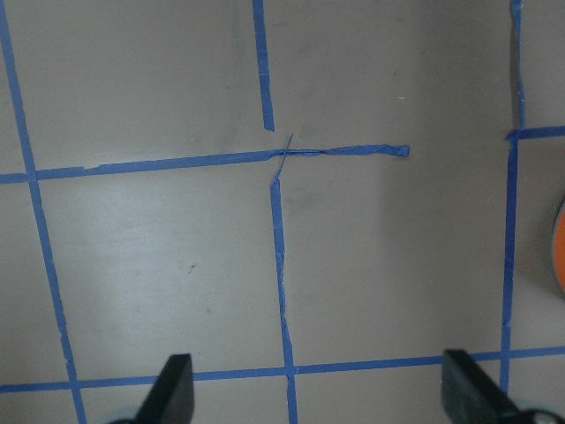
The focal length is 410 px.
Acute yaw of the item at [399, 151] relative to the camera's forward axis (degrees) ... 81
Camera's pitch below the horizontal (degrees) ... 77
